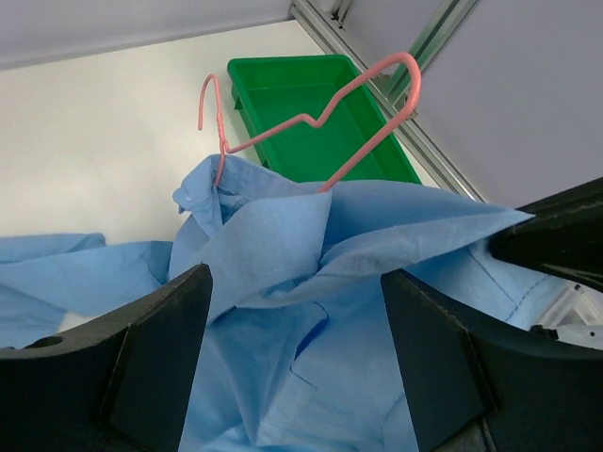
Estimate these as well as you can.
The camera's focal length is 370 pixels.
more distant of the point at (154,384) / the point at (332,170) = point at (332,170)
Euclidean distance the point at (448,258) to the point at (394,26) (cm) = 81
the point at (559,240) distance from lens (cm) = 11
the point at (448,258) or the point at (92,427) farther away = point at (448,258)
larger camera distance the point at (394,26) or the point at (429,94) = point at (394,26)
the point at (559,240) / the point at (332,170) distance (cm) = 54
